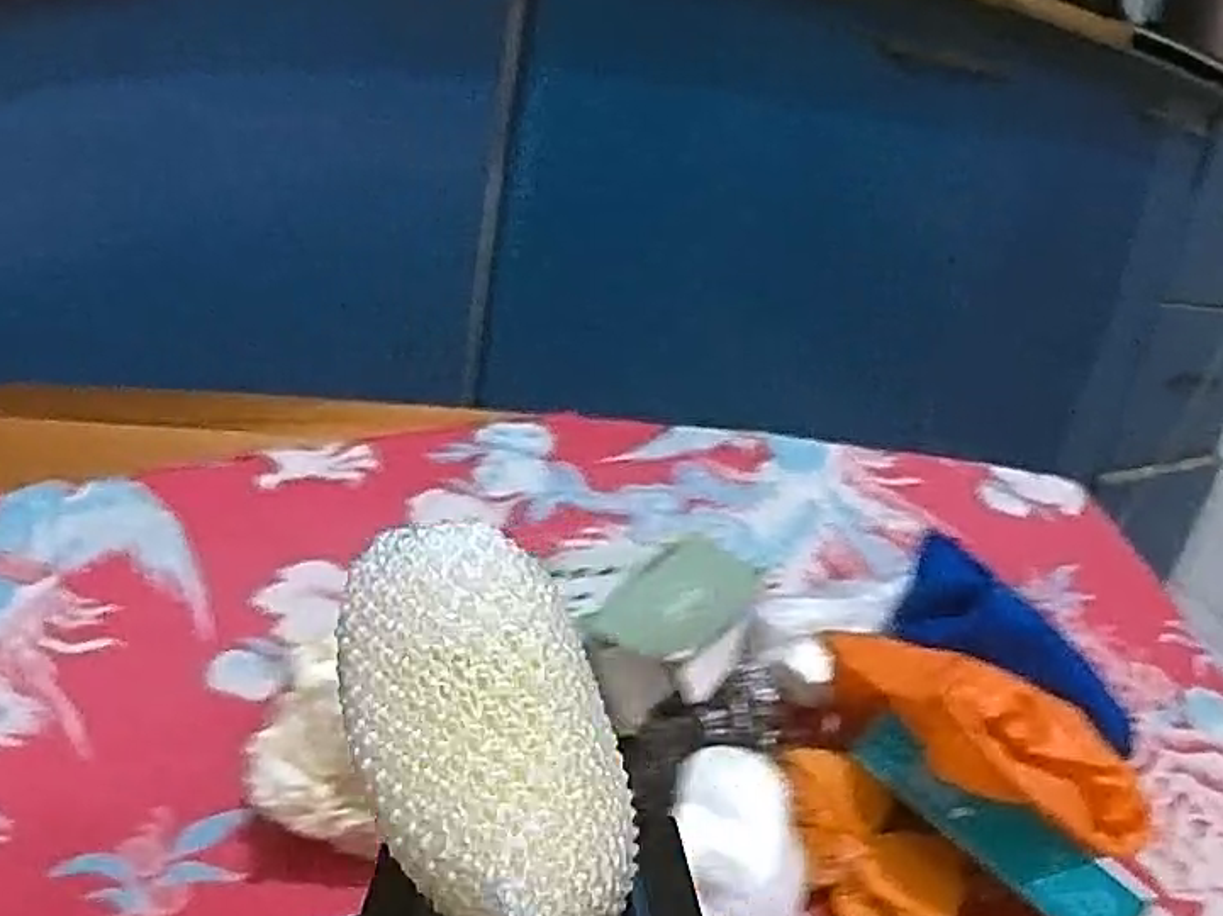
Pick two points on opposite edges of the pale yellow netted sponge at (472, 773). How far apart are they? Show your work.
True span ≈ 2.5 cm
Endpoints: (375, 811), (609, 721)
Span in the image = √((609 − 375)² + (811 − 721)²) = 251 px
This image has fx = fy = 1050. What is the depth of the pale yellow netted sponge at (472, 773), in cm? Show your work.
Distance from the camera = focal length × true span ÷ span in the image = 1050 × 2.5 ÷ 251 = 10.5 cm
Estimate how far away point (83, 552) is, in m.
0.350
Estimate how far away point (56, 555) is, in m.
0.346
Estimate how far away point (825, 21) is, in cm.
64.7
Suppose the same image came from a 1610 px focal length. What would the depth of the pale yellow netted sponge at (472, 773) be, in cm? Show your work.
Distance from the camera = focal length × true span ÷ span in the image = 1610 × 2.5 ÷ 251 = 16.0 cm
